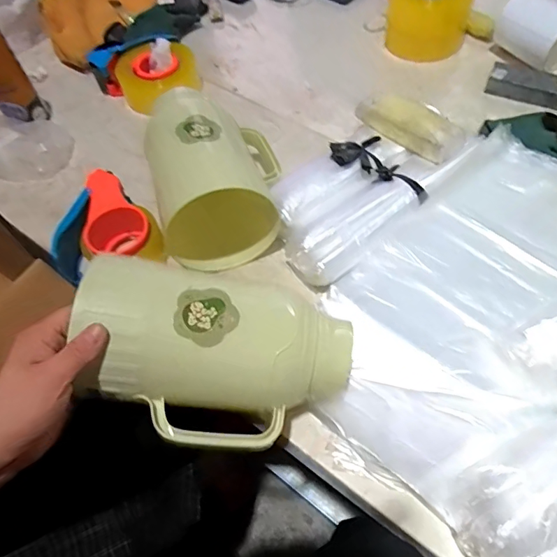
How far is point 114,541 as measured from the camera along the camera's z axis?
47.0 cm

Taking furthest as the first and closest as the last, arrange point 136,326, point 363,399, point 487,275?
point 487,275
point 363,399
point 136,326

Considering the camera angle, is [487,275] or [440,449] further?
[487,275]

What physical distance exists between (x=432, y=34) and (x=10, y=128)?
70.5 cm

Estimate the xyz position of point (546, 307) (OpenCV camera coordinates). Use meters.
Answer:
(0.288, 0.031, 0.486)

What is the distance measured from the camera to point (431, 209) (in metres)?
0.592

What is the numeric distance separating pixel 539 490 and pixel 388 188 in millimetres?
380

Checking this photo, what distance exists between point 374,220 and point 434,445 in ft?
0.896

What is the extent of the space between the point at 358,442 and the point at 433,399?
9.1 cm

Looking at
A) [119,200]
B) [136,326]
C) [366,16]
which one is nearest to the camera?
[136,326]

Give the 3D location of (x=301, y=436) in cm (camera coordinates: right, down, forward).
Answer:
(2.5, 16.9, 48.8)

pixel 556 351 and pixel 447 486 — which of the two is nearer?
pixel 447 486

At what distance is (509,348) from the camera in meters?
0.472

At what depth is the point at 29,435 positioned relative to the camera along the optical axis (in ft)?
1.146

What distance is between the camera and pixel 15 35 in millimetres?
1007

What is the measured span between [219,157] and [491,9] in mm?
768

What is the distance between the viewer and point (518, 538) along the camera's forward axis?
0.354m

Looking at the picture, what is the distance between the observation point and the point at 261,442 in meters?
0.417

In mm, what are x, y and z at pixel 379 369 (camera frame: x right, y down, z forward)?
(112, 100, 503)

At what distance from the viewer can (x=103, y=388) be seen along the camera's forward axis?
410 mm

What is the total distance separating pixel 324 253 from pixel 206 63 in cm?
54.2

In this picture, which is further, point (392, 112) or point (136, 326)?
point (392, 112)

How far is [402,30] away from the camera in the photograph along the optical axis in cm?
80.8
